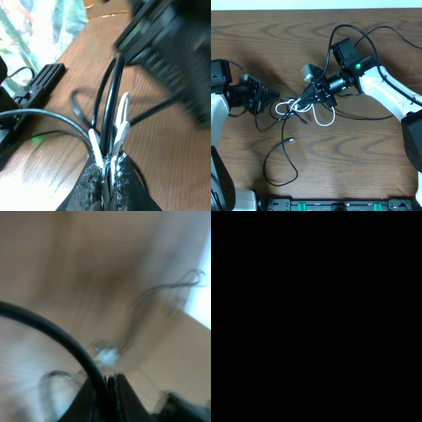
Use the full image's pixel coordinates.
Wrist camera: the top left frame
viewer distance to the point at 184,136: 0.286 m.
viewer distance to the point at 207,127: 0.142 m.
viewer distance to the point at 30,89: 0.442 m.
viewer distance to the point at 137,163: 0.275 m.
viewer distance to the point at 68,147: 0.330 m.
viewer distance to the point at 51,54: 1.012 m.
